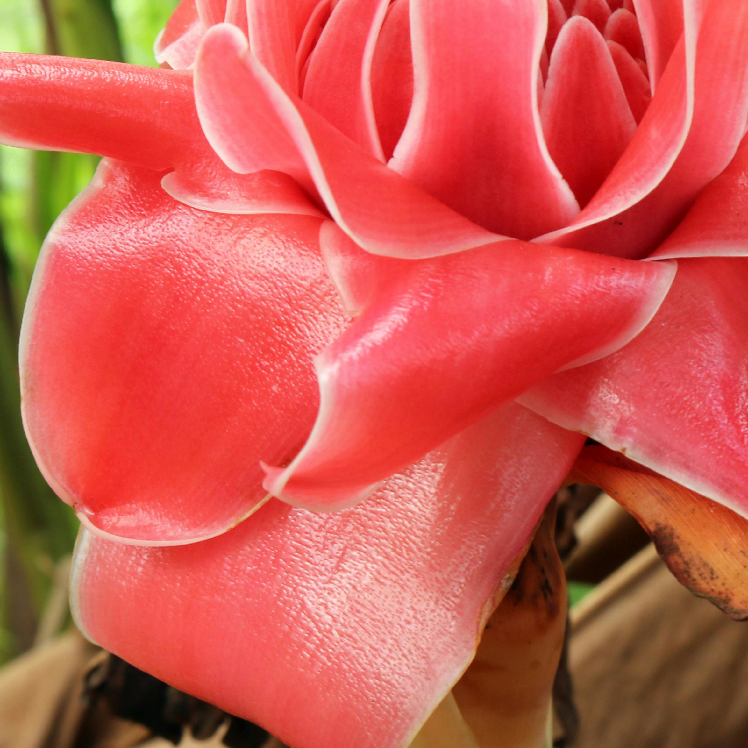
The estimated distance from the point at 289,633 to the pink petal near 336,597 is 0.6 centimetres.
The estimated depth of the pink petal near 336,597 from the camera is 16.8 centimetres.
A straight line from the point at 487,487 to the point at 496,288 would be 2.1 centimetres long.
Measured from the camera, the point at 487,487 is 17.1 centimetres away.
